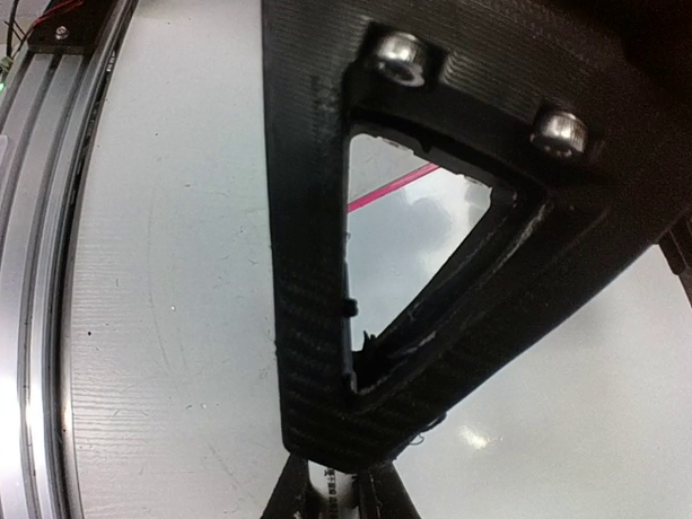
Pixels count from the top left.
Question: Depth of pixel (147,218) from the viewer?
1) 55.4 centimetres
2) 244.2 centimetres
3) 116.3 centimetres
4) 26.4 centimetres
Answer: 4

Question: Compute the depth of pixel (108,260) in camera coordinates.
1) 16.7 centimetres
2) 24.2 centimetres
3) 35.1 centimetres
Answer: 2

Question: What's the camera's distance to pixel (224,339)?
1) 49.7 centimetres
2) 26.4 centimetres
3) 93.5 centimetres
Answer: 2

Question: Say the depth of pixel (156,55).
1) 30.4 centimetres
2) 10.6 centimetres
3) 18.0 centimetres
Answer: 1

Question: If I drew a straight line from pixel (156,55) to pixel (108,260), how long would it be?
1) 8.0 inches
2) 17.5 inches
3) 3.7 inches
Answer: 1

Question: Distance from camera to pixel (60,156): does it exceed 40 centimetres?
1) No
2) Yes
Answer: 1

